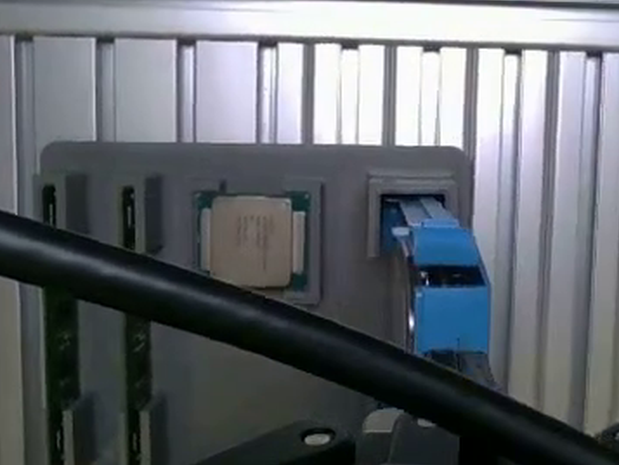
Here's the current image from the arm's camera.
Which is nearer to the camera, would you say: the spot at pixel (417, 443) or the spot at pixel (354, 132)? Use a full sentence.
Between the spot at pixel (354, 132) and the spot at pixel (417, 443), the nearer to the camera turns out to be the spot at pixel (417, 443).
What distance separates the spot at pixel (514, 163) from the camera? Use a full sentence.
The distance between the lens and the spot at pixel (514, 163) is 32.6 centimetres.
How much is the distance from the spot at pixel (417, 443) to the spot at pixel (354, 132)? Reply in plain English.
Straight-line distance, the spot at pixel (417, 443) to the spot at pixel (354, 132): 24.2 centimetres.
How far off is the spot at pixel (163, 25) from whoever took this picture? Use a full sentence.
Measured from the camera, the spot at pixel (163, 25) is 33.6 centimetres away.
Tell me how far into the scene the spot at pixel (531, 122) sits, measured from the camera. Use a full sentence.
The distance between the lens and the spot at pixel (531, 122) is 32.2 centimetres.
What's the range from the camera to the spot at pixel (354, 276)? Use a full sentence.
The distance from the camera to the spot at pixel (354, 276) is 33.2 centimetres.
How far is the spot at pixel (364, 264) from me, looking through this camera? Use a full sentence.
From the viewpoint of this photo, the spot at pixel (364, 264) is 33.1 centimetres away.
